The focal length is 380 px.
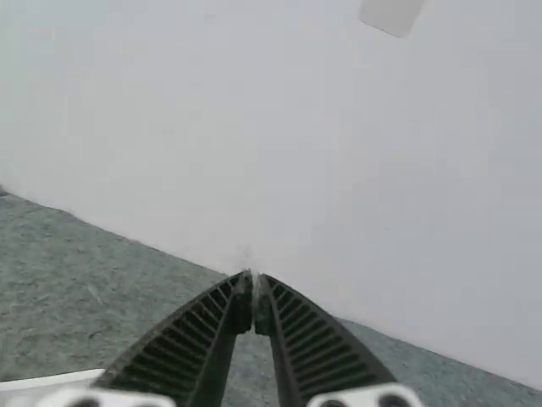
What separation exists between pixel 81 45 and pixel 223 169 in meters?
0.205

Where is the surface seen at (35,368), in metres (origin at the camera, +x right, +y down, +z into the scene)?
(-0.186, 0.126, 0.292)

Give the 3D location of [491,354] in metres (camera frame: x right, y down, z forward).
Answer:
(0.254, 0.180, 0.456)

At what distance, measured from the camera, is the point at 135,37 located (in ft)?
1.359

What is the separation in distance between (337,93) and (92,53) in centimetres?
27.4

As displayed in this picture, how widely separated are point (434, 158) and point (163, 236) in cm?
32.9

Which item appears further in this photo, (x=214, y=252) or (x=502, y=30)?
(x=214, y=252)

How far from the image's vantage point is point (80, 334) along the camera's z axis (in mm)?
338

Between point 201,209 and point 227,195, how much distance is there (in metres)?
0.038

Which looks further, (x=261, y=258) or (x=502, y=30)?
(x=261, y=258)

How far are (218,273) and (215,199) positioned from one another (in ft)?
0.318

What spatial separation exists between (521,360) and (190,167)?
454 mm

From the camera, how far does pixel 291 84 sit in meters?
0.404

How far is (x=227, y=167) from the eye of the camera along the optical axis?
44.3 cm

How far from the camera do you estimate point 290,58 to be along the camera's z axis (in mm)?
397

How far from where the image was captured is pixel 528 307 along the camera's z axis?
435 millimetres

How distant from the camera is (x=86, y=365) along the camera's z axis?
309 millimetres

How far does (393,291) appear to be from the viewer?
17.72 inches

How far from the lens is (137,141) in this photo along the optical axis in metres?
0.448

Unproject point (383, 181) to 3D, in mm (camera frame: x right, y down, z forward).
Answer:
(114, -24, 415)
